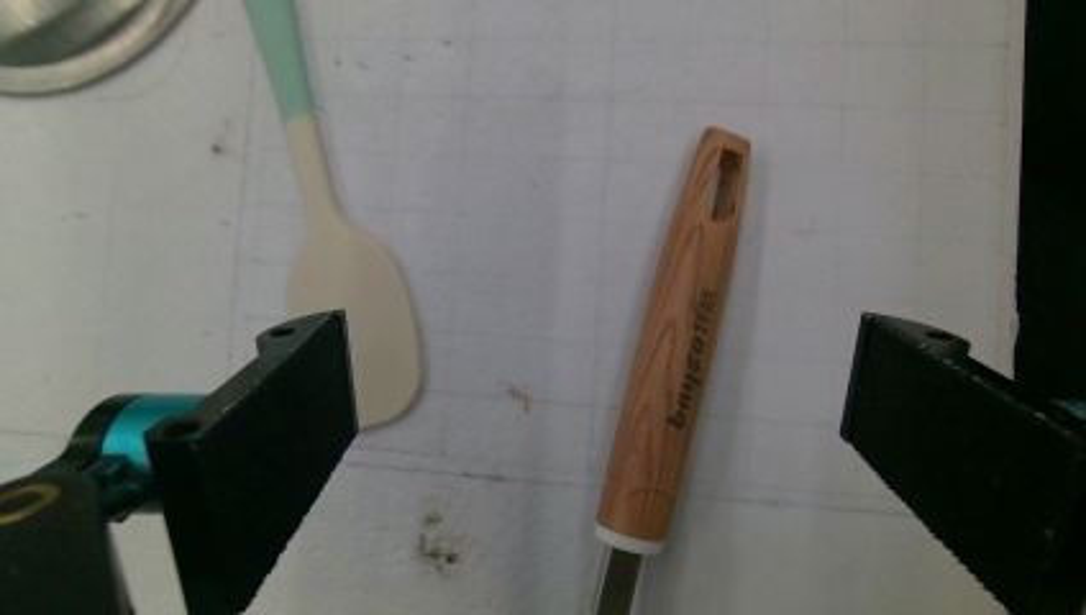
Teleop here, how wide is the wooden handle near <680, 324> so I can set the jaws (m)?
0.021 m.
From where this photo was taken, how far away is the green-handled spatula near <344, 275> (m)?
0.187 m.
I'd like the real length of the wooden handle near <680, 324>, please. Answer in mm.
120 mm.
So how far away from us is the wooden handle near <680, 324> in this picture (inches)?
6.1 in.
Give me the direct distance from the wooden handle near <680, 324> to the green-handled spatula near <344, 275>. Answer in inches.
4.4 in.
